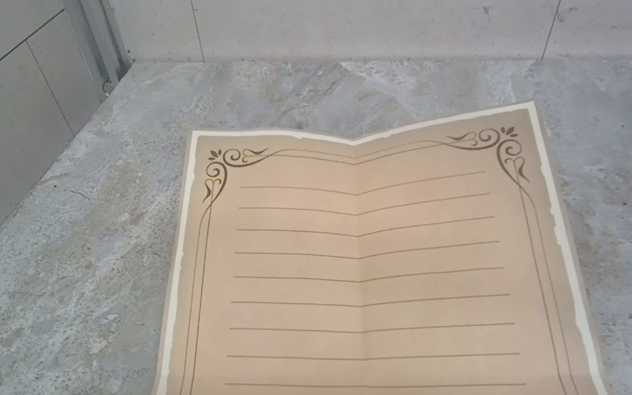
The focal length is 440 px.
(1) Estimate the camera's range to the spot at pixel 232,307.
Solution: From the lens, the spot at pixel 232,307 is about 20.7 centimeters away.
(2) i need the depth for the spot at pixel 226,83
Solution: The depth of the spot at pixel 226,83 is 38.4 centimeters.
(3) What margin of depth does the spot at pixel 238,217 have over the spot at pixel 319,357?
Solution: In this image, the spot at pixel 238,217 is behind the spot at pixel 319,357 by roughly 3.5 centimeters.
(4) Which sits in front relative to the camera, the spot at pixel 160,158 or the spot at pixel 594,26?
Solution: For the spot at pixel 160,158 versus the spot at pixel 594,26, closer to the camera is the spot at pixel 160,158.
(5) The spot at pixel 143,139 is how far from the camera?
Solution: The camera is separated from the spot at pixel 143,139 by 33.4 centimeters.
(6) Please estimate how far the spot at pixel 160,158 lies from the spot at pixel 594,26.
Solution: The estimated distance from the spot at pixel 594,26 to the spot at pixel 160,158 is 35.8 centimeters.
